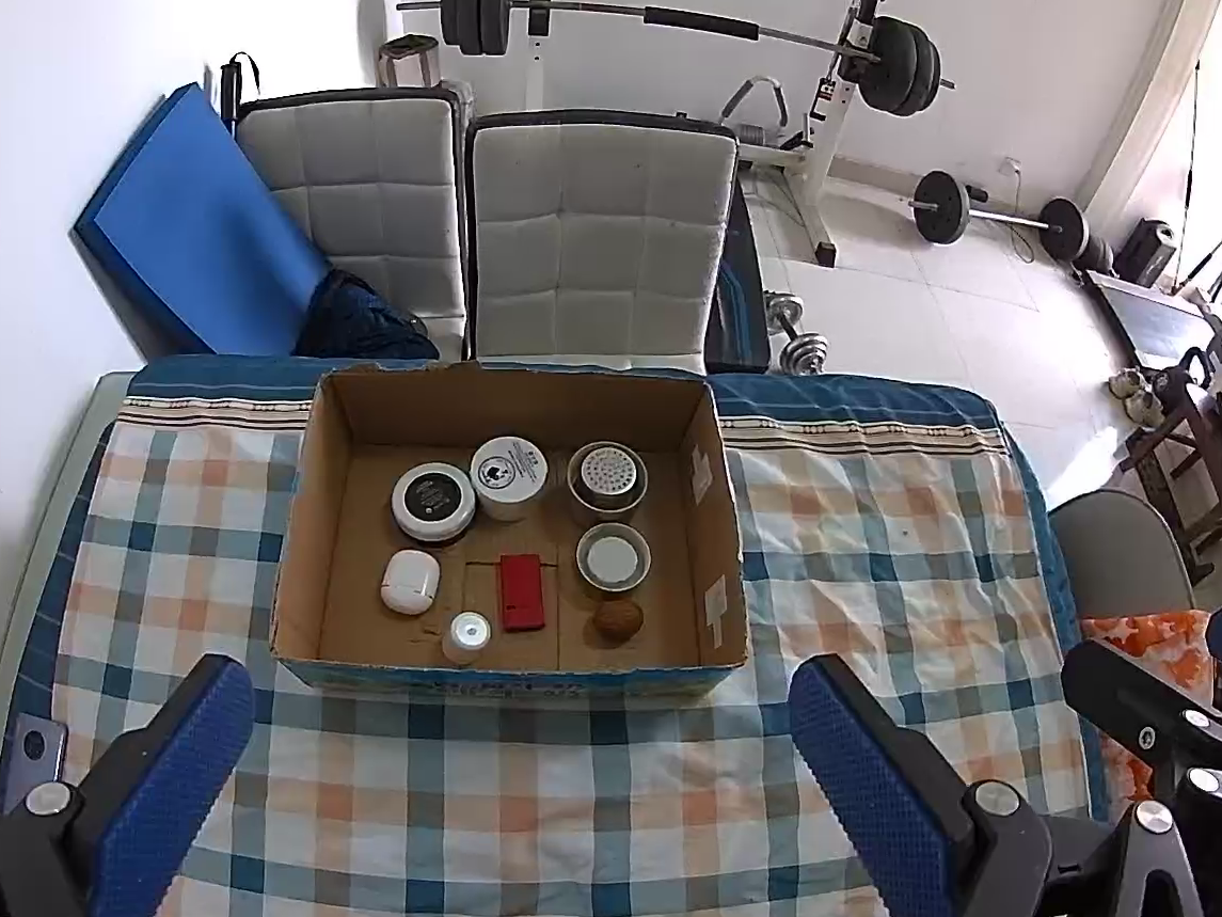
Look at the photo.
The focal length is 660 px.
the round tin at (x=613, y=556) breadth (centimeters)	6.4
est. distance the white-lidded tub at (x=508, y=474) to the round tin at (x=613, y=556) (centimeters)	11.7
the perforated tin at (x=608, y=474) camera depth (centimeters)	55.6
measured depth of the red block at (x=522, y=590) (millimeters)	558
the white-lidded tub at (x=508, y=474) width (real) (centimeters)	7.3
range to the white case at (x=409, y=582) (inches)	21.2
